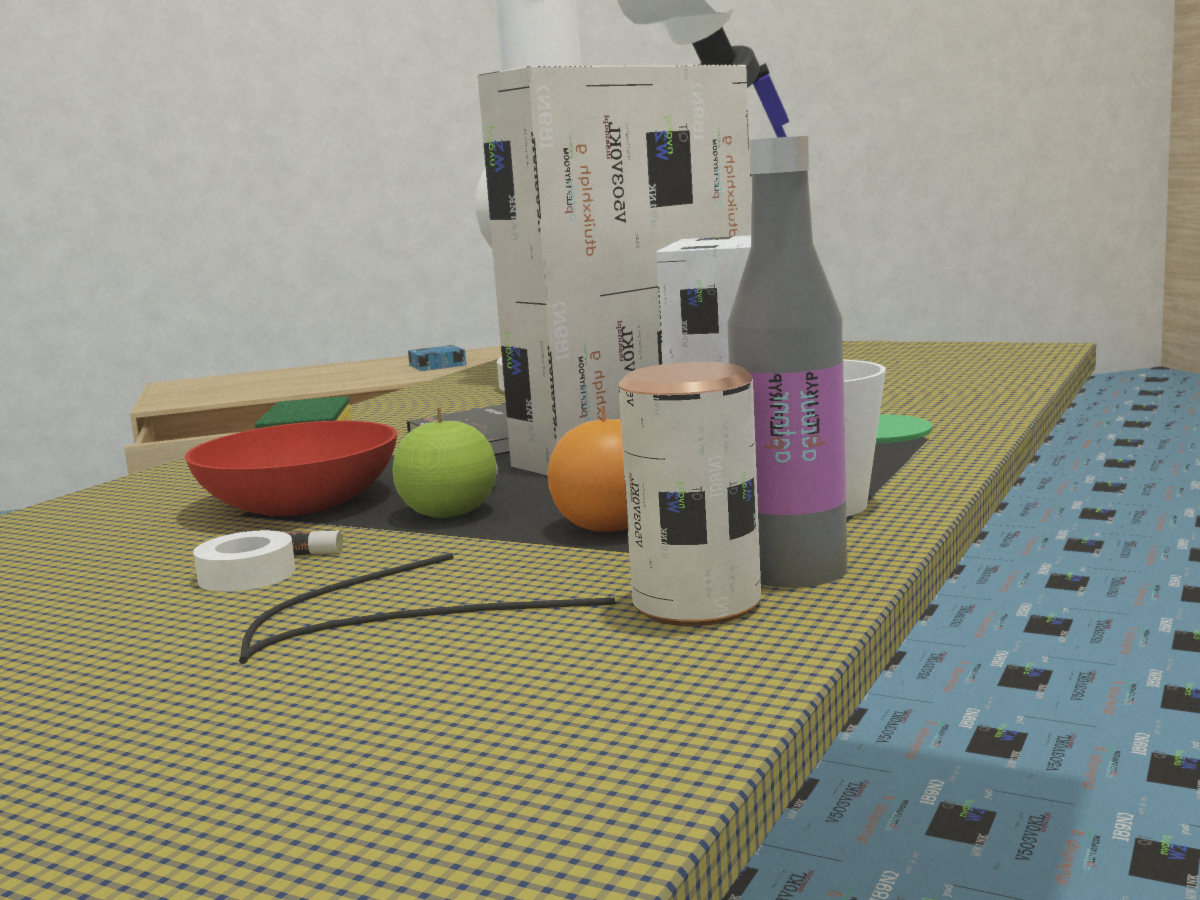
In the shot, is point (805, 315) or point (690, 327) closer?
point (805, 315)

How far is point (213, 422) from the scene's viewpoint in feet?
6.581

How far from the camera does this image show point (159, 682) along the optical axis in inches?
22.84

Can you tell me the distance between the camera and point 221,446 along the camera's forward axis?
90.8 cm

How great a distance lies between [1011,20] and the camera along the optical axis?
160.15 inches

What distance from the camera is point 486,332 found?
3.817m

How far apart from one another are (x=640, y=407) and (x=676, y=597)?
9.5cm

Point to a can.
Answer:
[691, 491]

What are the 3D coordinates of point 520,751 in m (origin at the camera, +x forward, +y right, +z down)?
(0.487, -0.032, 0.120)

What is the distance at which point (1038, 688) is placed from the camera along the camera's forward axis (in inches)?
77.50

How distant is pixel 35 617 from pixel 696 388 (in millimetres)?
395

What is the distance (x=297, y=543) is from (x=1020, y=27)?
13.012 feet

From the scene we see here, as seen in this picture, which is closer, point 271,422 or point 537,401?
point 537,401

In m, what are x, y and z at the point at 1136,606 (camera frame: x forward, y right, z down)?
(2.276, 0.997, 0.291)

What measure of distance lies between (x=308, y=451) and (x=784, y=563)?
0.440 meters

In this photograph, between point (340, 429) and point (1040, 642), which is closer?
point (340, 429)

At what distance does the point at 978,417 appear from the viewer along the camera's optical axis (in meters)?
1.010

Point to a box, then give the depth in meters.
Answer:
[599,223], 0.894 meters

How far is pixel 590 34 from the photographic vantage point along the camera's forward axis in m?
3.714
